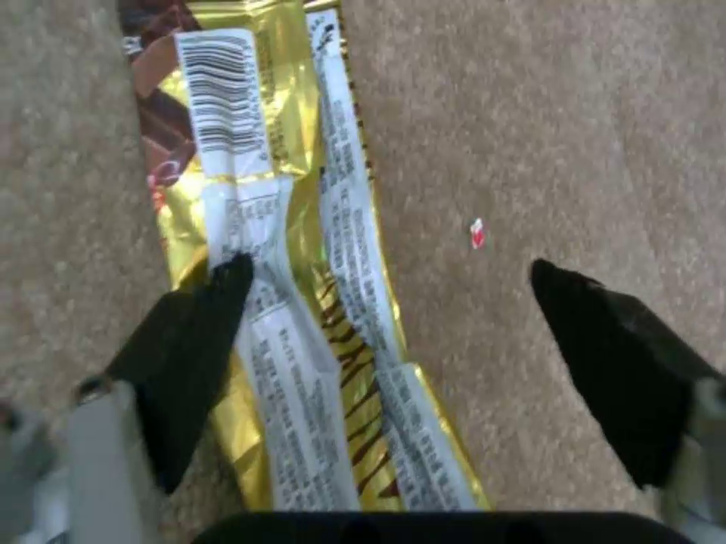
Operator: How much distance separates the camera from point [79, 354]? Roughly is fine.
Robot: Roughly 4 in.
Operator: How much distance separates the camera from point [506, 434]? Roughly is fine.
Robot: Roughly 6 in.
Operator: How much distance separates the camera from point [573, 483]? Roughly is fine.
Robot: Roughly 7 in.
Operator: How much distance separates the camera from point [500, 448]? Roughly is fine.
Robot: Roughly 6 in.
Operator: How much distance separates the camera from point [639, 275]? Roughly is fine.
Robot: Roughly 8 in.
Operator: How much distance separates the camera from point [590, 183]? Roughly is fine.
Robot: Roughly 8 in.
